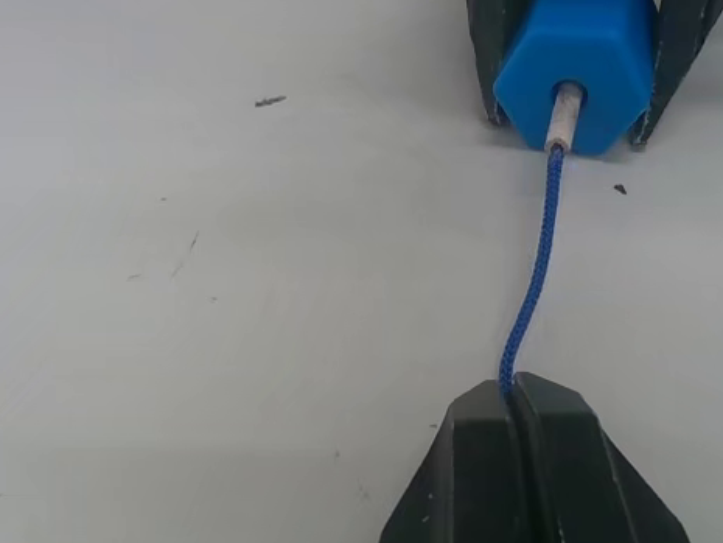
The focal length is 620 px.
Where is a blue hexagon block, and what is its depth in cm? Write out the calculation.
Location: (586, 30)
Opposite edges: (507, 56), (651, 63)
Apparent size = sqrt((651 - 507)^2 + (63 - 56)^2) = 144 px
Physical size: about 2.8 cm
Depth = focal length * physical size / apparent size = 620 * 2.8 / 144 = 12.1 cm
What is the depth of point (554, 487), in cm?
6.6
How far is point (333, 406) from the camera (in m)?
0.104
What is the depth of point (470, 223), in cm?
12.4
